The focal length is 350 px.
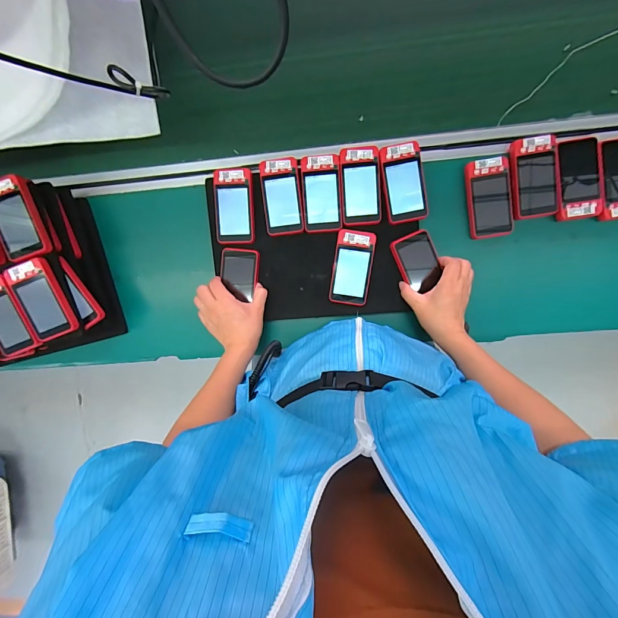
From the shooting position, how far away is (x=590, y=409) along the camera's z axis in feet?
5.512

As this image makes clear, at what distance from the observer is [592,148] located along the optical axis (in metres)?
0.527

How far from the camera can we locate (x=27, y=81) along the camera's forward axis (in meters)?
0.407

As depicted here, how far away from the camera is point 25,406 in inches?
58.39

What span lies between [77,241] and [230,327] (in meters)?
0.314

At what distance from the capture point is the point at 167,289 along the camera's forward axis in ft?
2.158

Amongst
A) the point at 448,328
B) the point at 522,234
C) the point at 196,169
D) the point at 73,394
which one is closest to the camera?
the point at 448,328

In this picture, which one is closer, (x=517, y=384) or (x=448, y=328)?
(x=517, y=384)

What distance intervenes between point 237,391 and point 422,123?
1.662 ft

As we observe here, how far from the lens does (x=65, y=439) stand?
4.928 feet

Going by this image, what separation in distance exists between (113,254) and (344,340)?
18.80 inches

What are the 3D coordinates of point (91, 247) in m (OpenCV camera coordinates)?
(-0.385, -0.109, 0.614)

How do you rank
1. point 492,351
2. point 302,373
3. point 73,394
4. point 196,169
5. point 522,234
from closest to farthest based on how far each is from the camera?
point 302,373 → point 522,234 → point 196,169 → point 73,394 → point 492,351

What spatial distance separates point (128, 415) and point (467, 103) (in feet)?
5.801

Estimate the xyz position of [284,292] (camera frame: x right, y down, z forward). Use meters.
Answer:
(-0.042, -0.030, 0.603)

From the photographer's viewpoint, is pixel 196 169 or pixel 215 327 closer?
pixel 215 327

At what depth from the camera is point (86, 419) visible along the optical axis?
60.01 inches

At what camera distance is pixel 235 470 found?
0.262 m

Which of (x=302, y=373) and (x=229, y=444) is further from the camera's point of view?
(x=302, y=373)

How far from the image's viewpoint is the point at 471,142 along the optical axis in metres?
0.552

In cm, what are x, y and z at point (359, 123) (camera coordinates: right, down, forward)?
(8.4, -30.7, 57.4)

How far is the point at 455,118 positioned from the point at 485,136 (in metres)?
0.055

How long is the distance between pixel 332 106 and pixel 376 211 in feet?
0.613
